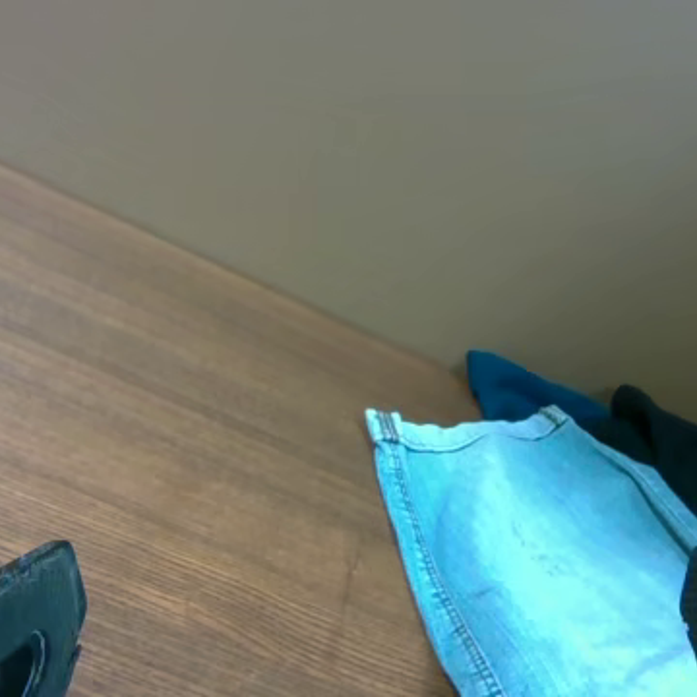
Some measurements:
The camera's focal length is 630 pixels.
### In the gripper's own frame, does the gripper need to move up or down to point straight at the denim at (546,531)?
down

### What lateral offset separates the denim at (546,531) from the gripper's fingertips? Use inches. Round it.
right by 4

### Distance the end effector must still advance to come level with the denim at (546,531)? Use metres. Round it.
0.27

